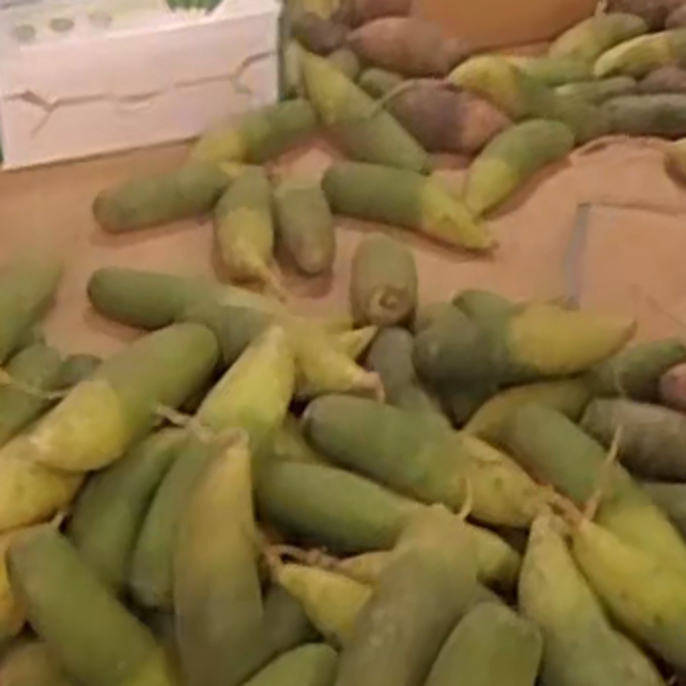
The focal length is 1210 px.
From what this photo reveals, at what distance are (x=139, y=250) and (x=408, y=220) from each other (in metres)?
0.298

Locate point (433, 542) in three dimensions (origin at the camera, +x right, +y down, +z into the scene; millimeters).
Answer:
(55, 122, 731)

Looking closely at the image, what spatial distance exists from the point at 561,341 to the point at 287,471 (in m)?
0.259

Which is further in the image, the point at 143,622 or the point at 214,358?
the point at 214,358

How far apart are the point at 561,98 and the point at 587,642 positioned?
971 millimetres

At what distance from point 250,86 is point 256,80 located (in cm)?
1.0

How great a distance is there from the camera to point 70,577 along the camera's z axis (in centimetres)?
71.9

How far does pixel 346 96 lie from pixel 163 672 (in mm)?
911

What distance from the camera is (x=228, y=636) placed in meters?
0.719

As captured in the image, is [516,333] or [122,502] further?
[516,333]

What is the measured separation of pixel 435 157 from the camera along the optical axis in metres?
1.472

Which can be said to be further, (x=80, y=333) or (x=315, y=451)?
(x=80, y=333)

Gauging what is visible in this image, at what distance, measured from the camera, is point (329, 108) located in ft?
4.789

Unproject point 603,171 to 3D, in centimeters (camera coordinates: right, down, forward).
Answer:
(31.3, -20.5, 150.1)

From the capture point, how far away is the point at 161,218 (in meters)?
1.353

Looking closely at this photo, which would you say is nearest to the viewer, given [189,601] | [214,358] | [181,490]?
[189,601]

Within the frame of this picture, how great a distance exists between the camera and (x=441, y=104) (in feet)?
4.835

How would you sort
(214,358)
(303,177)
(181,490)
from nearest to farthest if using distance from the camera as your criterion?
(181,490)
(214,358)
(303,177)

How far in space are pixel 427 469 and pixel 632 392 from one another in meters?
0.208

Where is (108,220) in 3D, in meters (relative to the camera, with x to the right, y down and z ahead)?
(-0.248, -0.129, 1.279)

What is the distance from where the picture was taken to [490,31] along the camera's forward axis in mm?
2117

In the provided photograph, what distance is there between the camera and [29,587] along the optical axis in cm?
71.7

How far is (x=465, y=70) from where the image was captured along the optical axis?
152.8cm
